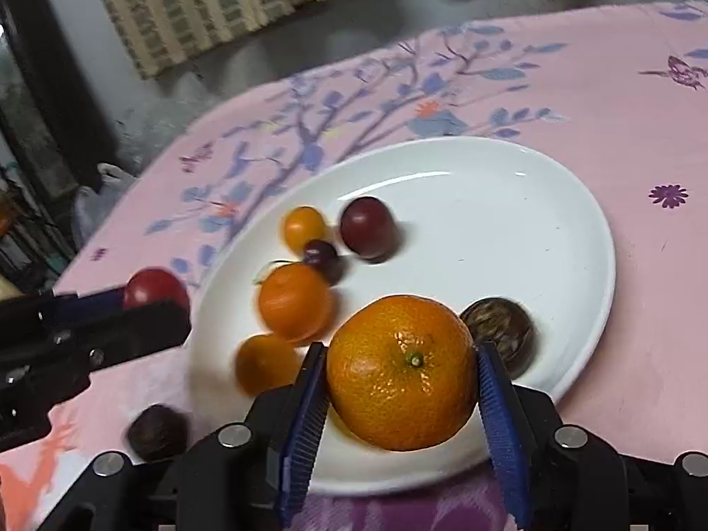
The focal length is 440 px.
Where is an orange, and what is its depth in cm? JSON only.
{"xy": [400, 361], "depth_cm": 10.4}
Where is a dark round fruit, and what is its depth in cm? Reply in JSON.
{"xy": [155, 434], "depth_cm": 21.8}
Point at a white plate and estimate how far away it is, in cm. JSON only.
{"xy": [490, 217], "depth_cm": 28.3}
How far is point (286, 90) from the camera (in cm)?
62.8
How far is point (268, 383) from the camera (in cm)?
20.6
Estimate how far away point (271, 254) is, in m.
0.32
